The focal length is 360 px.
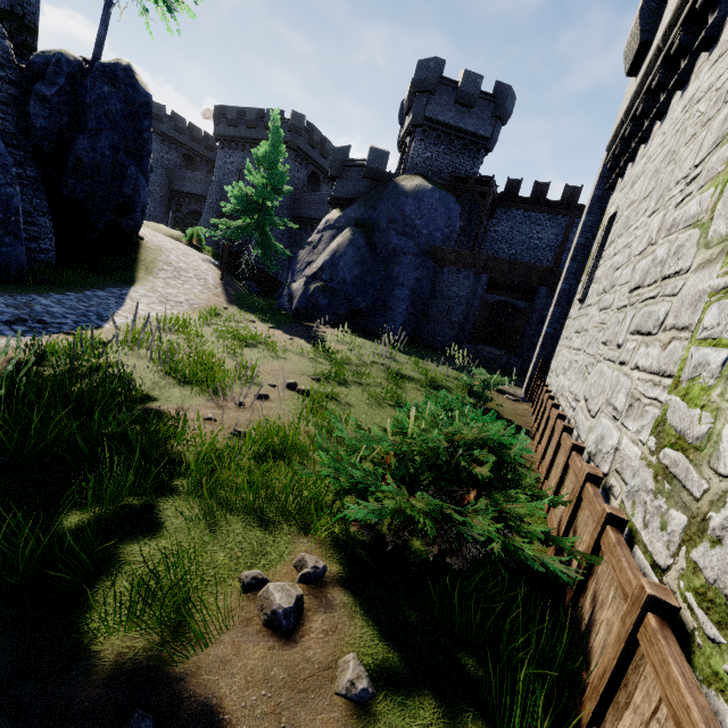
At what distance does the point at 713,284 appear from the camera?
9.68ft

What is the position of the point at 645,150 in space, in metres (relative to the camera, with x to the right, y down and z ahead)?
(6.18, -4.69, 8.00)

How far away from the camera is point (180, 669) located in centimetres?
215

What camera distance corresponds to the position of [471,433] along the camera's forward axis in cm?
411

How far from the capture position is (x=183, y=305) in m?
14.2

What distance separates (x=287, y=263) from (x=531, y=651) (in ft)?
135

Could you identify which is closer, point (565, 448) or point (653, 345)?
point (653, 345)

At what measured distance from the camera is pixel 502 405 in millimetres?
10070

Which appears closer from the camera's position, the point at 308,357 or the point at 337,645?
the point at 337,645

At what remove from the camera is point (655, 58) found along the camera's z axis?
7391 millimetres

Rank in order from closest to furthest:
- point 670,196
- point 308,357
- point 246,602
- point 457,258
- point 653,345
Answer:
point 246,602
point 653,345
point 670,196
point 308,357
point 457,258

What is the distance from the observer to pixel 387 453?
4008 mm

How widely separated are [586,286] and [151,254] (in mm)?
18990

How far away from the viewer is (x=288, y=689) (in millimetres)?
2184

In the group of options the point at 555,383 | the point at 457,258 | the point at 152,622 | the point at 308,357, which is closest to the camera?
the point at 152,622

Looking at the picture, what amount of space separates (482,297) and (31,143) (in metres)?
20.8

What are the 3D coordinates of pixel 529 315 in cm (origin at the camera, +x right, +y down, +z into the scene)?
(898, -262, 1975)

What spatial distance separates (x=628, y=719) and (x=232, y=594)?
2531mm

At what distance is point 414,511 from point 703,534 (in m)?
1.79

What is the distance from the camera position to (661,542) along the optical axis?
2492 mm

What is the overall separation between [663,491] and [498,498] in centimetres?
122

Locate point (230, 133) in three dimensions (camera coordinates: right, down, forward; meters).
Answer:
(-14.37, -24.76, 39.12)

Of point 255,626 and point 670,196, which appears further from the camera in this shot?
point 670,196
